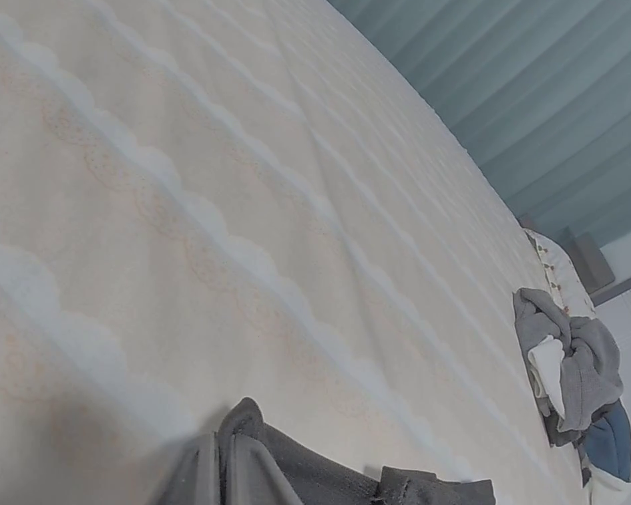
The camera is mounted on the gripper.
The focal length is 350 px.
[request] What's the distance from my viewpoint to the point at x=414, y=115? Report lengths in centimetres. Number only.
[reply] 70.9
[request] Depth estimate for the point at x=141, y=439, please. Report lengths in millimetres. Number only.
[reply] 82
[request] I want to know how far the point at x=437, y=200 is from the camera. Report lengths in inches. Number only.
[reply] 17.7
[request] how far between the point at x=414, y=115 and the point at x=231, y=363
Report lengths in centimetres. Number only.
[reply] 71.3
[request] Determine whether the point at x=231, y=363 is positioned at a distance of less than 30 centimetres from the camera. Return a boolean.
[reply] true
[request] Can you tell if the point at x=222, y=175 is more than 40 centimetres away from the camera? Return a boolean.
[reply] false
